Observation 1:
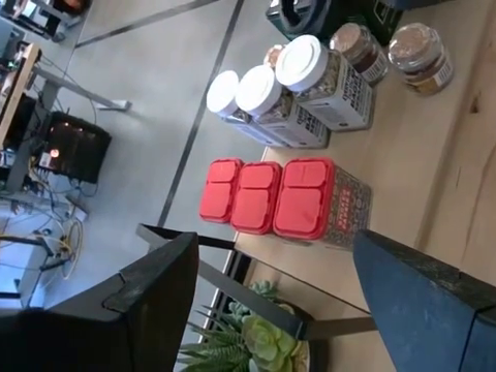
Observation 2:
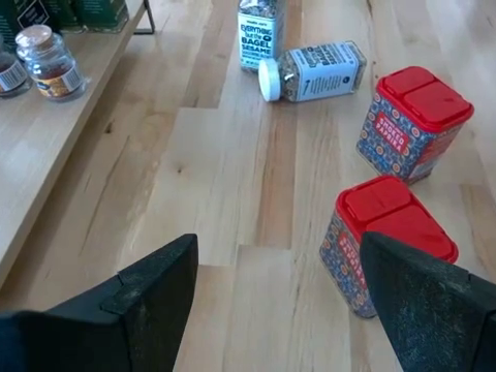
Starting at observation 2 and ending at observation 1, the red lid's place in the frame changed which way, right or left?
left
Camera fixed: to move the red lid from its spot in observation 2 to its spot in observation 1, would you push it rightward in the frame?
no
